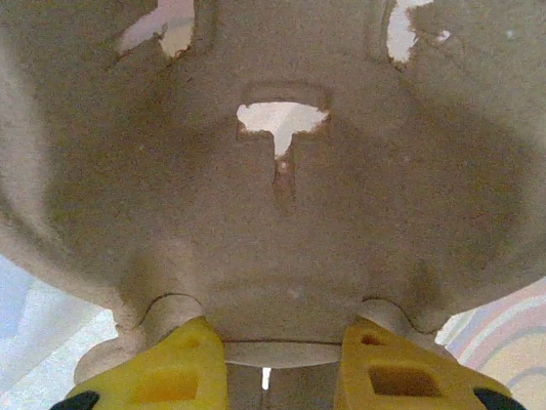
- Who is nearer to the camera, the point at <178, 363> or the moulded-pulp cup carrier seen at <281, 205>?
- The point at <178, 363>.
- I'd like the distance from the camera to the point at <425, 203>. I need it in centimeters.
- Approximately 9.0 centimeters.
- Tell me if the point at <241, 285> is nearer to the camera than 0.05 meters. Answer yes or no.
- No.
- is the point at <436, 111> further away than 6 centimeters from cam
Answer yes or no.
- Yes.
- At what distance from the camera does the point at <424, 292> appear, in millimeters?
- Approximately 86 millimeters.
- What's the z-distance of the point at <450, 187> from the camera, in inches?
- Approximately 3.4 inches.
